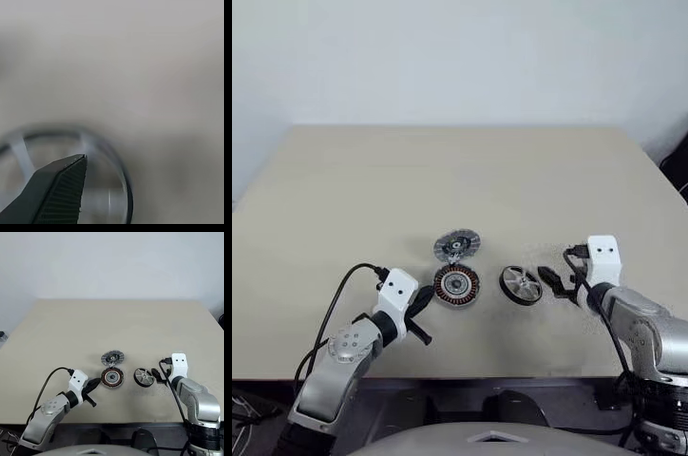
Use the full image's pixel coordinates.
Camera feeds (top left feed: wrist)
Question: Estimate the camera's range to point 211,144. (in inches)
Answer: 5.1 inches

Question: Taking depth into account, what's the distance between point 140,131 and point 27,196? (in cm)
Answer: 9.0 centimeters

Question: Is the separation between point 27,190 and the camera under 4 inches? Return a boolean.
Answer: True

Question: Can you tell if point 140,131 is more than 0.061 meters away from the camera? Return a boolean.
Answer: True

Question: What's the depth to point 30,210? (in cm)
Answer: 6.3 centimeters

